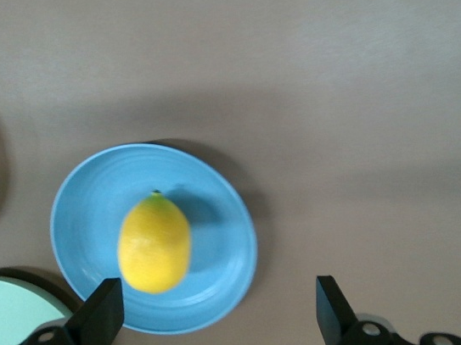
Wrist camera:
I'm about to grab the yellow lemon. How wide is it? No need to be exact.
6 cm
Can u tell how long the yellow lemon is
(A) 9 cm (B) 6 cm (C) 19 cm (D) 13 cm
A
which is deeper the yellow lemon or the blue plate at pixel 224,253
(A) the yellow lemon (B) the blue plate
B
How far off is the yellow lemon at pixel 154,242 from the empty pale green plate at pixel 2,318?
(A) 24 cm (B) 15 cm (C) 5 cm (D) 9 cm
A
